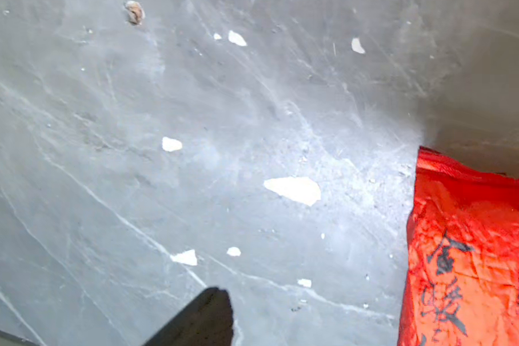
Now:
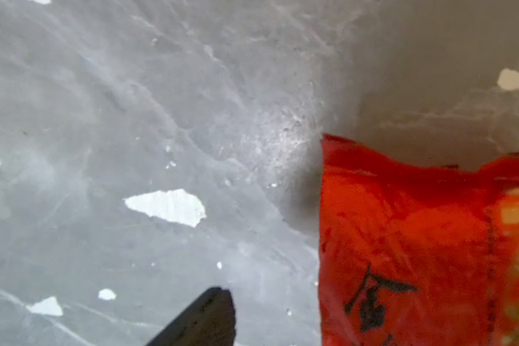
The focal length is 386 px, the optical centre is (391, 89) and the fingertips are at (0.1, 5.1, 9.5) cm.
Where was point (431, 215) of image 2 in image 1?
[485, 204]
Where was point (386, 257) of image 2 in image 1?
[455, 228]
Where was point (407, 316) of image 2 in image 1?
[467, 267]
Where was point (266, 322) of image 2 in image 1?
[349, 283]
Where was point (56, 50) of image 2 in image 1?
[242, 75]
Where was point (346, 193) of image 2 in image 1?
[430, 185]
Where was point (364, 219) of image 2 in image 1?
[441, 203]
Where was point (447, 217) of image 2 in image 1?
[496, 206]
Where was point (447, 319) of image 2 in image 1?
[492, 272]
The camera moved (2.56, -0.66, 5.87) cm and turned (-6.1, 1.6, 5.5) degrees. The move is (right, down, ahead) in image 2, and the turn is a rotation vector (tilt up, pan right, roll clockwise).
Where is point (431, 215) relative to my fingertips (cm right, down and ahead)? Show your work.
Same point in image 1: (485, 204)
Lens distortion: small
With the camera's turn undone = (485, 204) rotated by (6.1, -1.6, -5.5) degrees = (480, 151)
Shift in y = 151 − 215 = -64 px
Pixels from centre = 151 − 89 = 62 px
Depth = (focal length × move down − pixels from centre × move ahead) ÷ shift = (386 × (-0.66) − 62 × 5.87) ÷ (-64) = (-254.76 − 363.94) ÷ (-64) = -618.7 ÷ (-64) = 9.7 cm
Right of the camera ≈ 1.0 cm
Down from the camera ≈ 3.0 cm
Offset = (right, down, depth) − fingertips = (1.0, 3.0, 9.7) − (0.1, 5.1, 9.5) = (0.9, -2.1, 0.2) cm
Would closing now pinch that exact spot? no
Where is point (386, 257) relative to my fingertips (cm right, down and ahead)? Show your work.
Same point in image 1: (455, 228)
Lens distortion: small
With the camera's turn undone = (455, 228) rotated by (6.1, -1.6, -5.5) degrees = (453, 177)
Shift in y = 177 − 257 = -80 px
Pixels from centre = 177 − 89 = 88 px
Depth = (focal length × move down − pixels from centre × move ahead) ÷ shift = (386 × (-0.66) − 88 × 5.87) ÷ (-80) = (-254.76 − 516.56) ÷ (-80) = -771.32 ÷ (-80) = 9.6 cm
Right of the camera ≈ -0.1 cm
Down from the camera ≈ 3.9 cm
Offset = (right, down, depth) − fingertips = (-0.1, 3.9, 9.6) − (0.1, 5.1, 9.5) = (-0.2, -1.2, 0.1) cm
Would closing now pinch that exact spot? maybe
